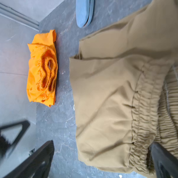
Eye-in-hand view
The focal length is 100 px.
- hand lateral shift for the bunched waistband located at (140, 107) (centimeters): right by 6
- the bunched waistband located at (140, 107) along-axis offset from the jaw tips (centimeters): 7
